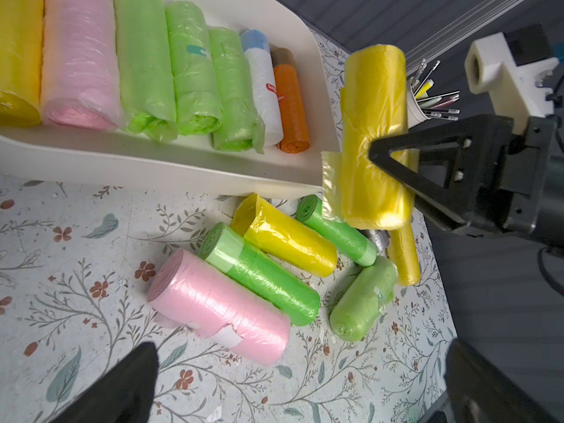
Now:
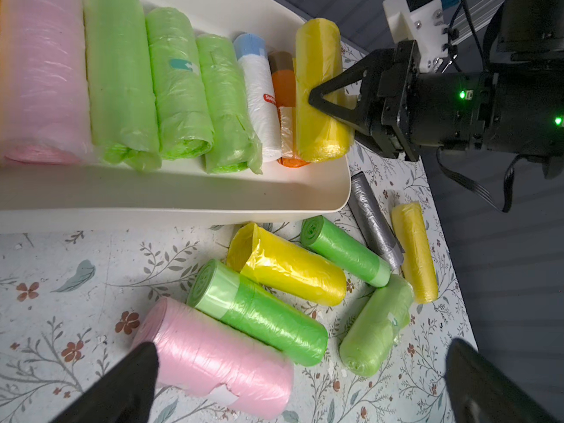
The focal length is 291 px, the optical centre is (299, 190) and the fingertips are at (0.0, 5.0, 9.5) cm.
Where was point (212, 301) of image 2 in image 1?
[220, 256]
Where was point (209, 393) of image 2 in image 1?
[217, 332]
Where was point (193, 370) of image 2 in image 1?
[205, 309]
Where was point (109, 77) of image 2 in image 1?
[136, 55]
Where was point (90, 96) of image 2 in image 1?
[120, 70]
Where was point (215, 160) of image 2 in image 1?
[223, 137]
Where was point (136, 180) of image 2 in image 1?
[155, 148]
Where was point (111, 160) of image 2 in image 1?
[132, 130]
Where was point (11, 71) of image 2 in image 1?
[57, 42]
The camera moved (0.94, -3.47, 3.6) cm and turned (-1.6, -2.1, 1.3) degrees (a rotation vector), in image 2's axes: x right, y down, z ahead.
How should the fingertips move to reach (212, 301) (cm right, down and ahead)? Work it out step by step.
In image 1: (220, 256)
Lens distortion: small
Corrected for the turn = (220, 256) rotated by (1.6, 2.1, -1.3) degrees = (233, 249)
Parallax in y = 249 - 301 = -52 px
Pixels from centre = 249 - 190 = 59 px
Depth = (focal length * move down - pixels from centre * move ahead) / parallax = (291 * (-3.47) - 59 * 3.6) / (-52) = (-1009.77 - 212.4) / (-52) = -1222.17 / (-52) = 23.5 cm
Right of the camera: about -7.0 cm
Down from the camera: about 8.4 cm
From the fingertips = (right, down, depth) - fingertips = (-7.0, 8.4, 23.5) - (0.0, 5.0, 9.5) = (-7.0, 3.4, 14.0) cm
Would closing now pinch that exact spot? no
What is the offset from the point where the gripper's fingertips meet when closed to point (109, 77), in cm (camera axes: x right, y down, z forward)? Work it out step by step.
In image 1: (136, 55)
Lens distortion: small
Corrected for the turn = (136, 55) rotated by (1.6, 2.1, -1.3) degrees = (145, 51)
Parallax in x = 145 - 109 = 36 px
Pixels from centre = 145 - 299 = -154 px
Depth = (focal length * move right - pixels from centre * move ahead) / parallax = (291 * 0.94 - (-154) * 3.6) / 36 = (273.54 - (-554.4)) / 36 = 827.94 / 36 = 23.0 cm
Right of the camera: about -15.0 cm
Down from the camera: about -8.4 cm
From the fingertips = (right, down, depth) - fingertips = (-15.0, -8.4, 23.0) - (0.0, 5.0, 9.5) = (-15.0, -13.4, 13.5) cm
Would closing now pinch that exact spot? no
